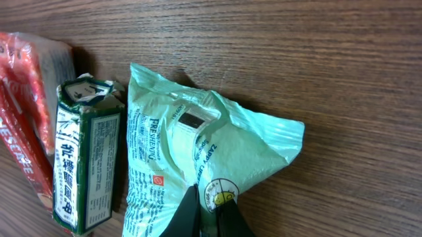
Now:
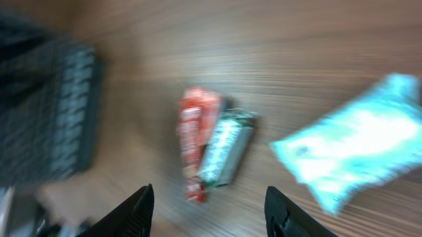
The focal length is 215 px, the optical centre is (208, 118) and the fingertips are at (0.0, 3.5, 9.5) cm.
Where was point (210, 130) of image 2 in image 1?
[49, 127]
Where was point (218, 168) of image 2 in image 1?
[71, 201]
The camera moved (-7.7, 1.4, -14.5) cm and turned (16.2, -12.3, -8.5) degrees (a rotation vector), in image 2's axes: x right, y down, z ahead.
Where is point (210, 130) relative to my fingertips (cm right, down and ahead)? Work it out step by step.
In image 1: (49, 127)
Lens distortion: small
Corrected for the turn = (49, 127) rotated by (-16.2, 12.3, 8.5) degrees = (103, 166)
Shift in x = 103 - 210 = -107 px
Pixels from centre = 103 - 208 = -105 px
Depth = (focal length · move right - pixels from centre · move ahead) / shift = (215 · (-7.7) - (-105) · (-14.5)) / (-107) = (-1655.5 - 1522.5) / (-107) = -3178 / (-107) = 29.7 cm
Right of the camera ≈ 0.2 cm
Down from the camera ≈ 1.8 cm
From the fingertips = (right, down, depth) - fingertips = (0.2, 1.8, 29.7) - (0.0, 3.5, 9.5) = (0.2, -1.7, 20.2) cm
Between the fingers? no
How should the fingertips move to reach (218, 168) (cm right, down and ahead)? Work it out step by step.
In image 1: (71, 201)
Lens distortion: small
Corrected for the turn = (71, 201) rotated by (-16.2, 12.3, 8.5) degrees = (100, 246)
Shift in x = 100 - 218 = -118 px
Pixels from centre = 100 - 208 = -108 px
Depth = (focal length · move right - pixels from centre · move ahead) / shift = (215 · (-7.7) - (-108) · (-14.5)) / (-118) = (-1655.5 - 1566) / (-118) = -3221.5 / (-118) = 27.3 cm
Right of the camera = (x - centre x) · depth / focal length = (218 - 208) · 27.3 / 215 = 1.3 cm
Down from the camera = (y - centre y) · depth / focal length = (168 - 118) · 27.3 / 215 = 6.3 cm
From the fingertips = (right, down, depth) - fingertips = (1.3, 6.3, 27.3) - (0.0, 3.5, 9.5) = (1.3, 2.8, 17.8) cm
Between the fingers? no
